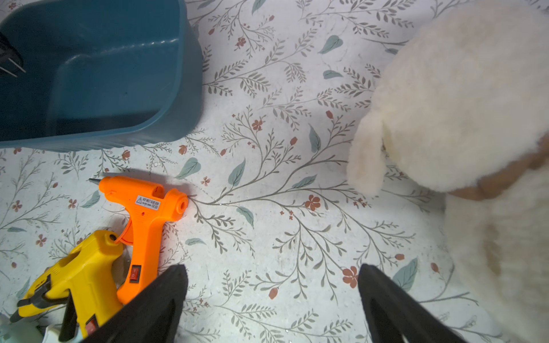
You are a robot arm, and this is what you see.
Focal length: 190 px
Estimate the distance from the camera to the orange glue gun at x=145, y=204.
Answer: Approximately 20.8 centimetres.
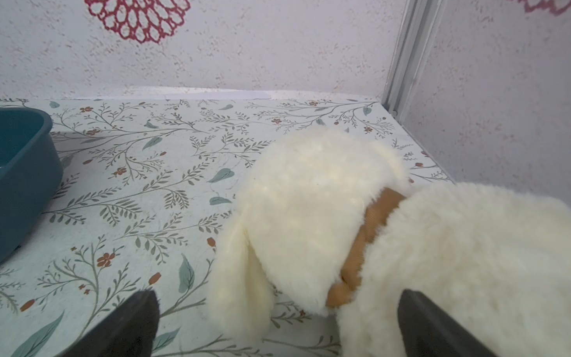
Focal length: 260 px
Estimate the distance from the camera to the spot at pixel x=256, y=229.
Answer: Approximately 17.0 centimetres.
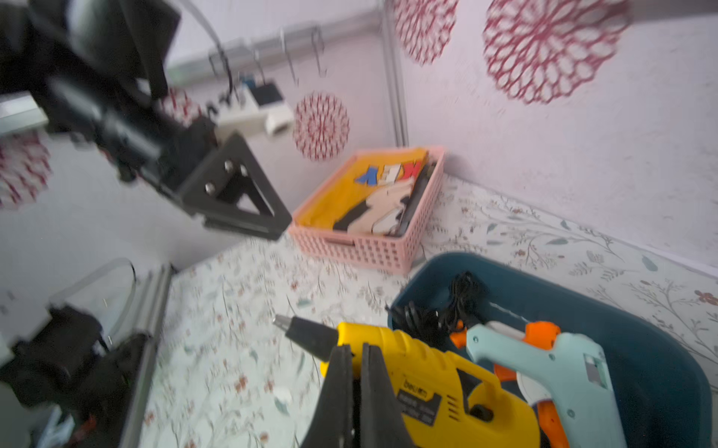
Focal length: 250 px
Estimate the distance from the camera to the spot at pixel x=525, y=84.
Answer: Approximately 44.6 centimetres.
